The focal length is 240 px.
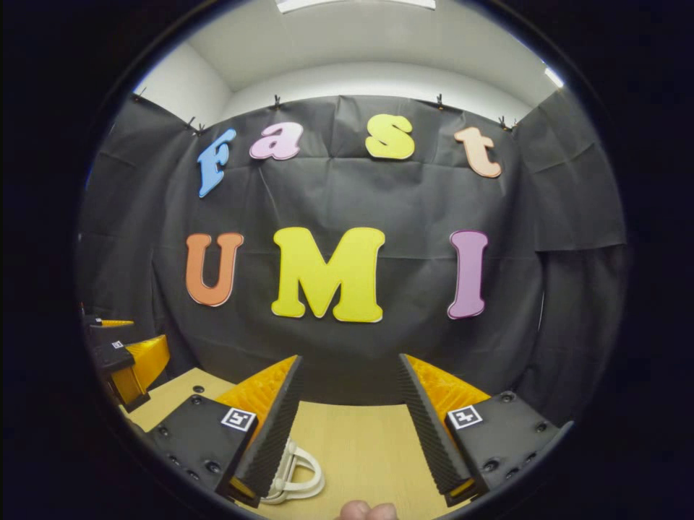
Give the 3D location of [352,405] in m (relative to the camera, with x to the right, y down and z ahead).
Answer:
(0.020, 0.569, 0.680)

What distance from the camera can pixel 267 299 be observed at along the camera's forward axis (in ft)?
2.38

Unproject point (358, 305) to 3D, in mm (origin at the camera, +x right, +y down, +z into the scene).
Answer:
(33, 150, 681)

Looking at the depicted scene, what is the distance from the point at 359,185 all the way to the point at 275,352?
68.2 cm

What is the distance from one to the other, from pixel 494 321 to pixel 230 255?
0.92m

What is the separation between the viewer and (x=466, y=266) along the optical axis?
666 mm

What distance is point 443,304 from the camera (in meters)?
0.66

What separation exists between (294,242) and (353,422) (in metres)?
0.68

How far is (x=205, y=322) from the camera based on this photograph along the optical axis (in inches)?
30.16

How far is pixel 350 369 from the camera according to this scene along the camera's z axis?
26.55 inches

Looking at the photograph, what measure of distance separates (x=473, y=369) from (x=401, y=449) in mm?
386

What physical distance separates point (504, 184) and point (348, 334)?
2.687 feet

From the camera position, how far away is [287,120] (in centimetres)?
80.4

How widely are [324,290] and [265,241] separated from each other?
270 mm

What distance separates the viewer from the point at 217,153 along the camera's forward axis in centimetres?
81.8

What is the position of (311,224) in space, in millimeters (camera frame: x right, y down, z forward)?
(-111, -130, 735)

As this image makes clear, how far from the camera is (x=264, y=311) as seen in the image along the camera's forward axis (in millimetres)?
722

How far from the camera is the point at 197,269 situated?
2.504ft
